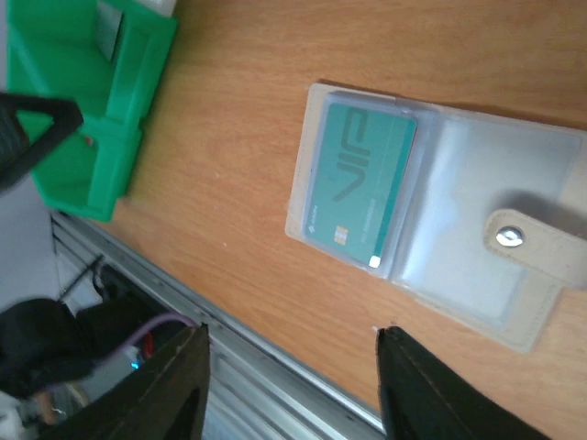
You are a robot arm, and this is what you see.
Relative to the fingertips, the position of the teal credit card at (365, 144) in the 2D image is higher.
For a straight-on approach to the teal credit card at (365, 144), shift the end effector 3.9 centimeters right and 2.1 centimeters up.
